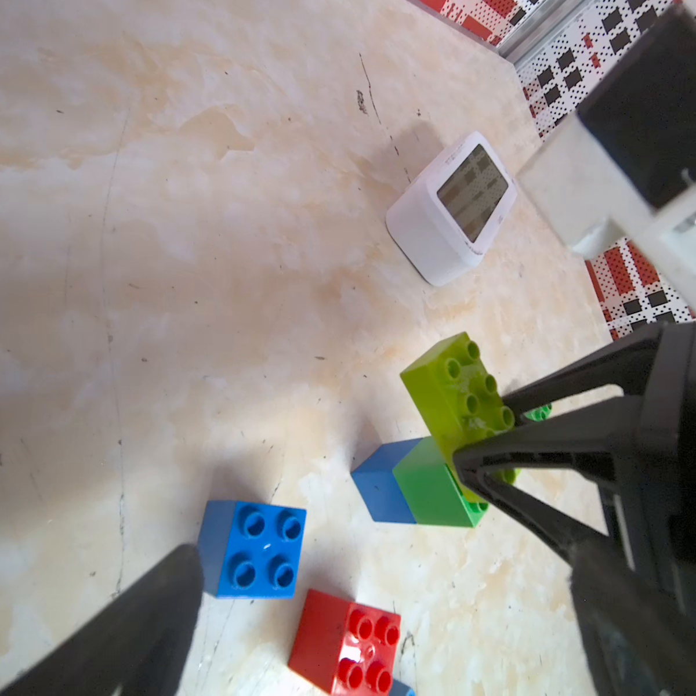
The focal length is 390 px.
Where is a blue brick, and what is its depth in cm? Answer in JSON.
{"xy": [250, 535], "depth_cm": 15.1}
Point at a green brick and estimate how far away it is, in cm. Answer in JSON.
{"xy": [428, 486], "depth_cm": 19.1}
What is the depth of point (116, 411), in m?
0.168
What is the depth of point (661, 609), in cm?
7.2
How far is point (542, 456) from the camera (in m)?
0.127
